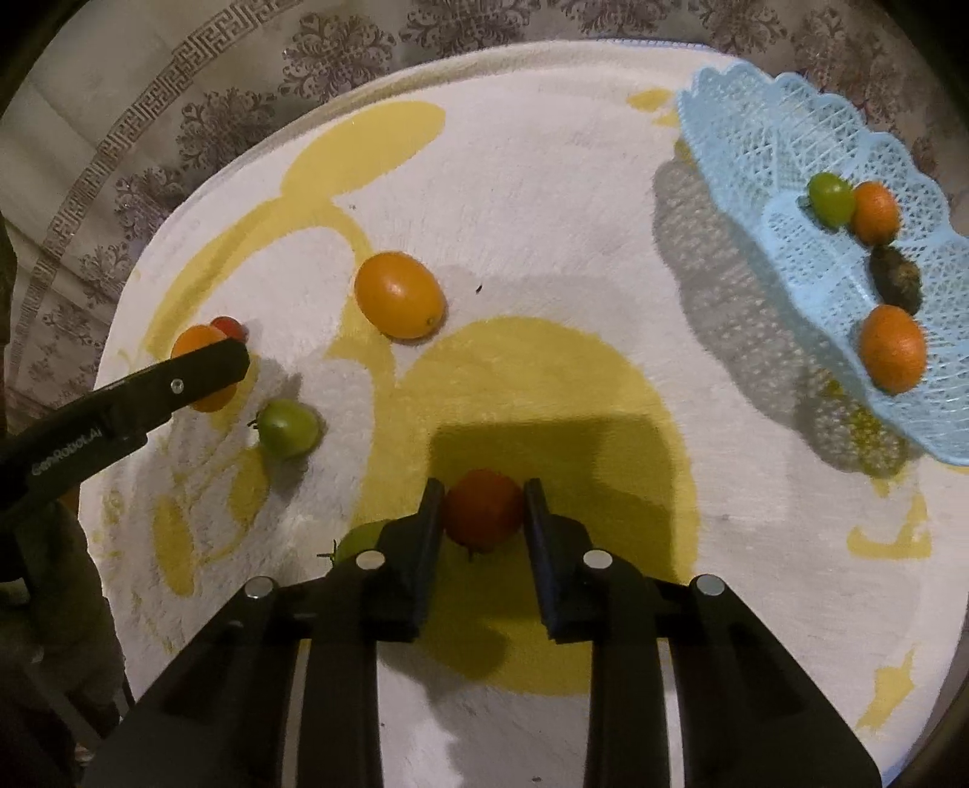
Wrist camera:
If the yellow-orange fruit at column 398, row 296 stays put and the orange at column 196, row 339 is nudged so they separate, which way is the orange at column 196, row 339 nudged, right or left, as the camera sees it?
left
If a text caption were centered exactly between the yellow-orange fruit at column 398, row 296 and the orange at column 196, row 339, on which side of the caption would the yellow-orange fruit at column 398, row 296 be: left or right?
right
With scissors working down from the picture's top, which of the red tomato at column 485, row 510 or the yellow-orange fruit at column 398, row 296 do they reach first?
the yellow-orange fruit
